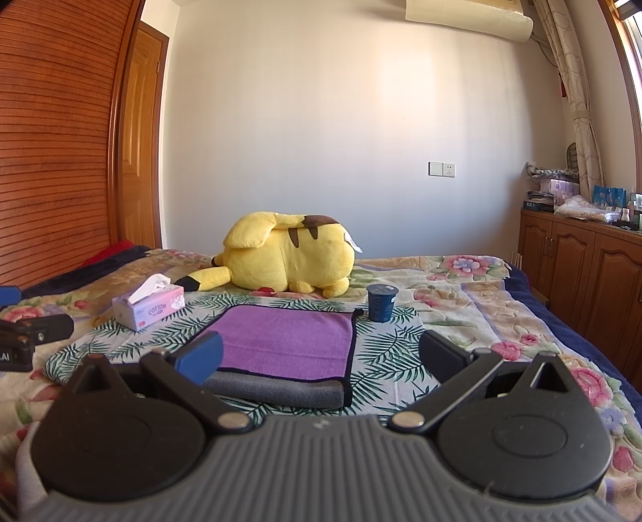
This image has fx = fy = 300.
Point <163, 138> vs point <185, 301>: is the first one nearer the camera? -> No.
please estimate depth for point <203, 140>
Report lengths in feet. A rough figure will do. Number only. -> 6
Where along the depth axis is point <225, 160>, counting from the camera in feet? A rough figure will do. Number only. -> 6
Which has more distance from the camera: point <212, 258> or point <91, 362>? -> point <212, 258>
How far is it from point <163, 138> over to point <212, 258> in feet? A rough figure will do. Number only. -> 4
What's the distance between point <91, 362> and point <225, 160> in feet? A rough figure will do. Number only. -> 6
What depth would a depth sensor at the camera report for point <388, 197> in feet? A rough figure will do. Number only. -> 6
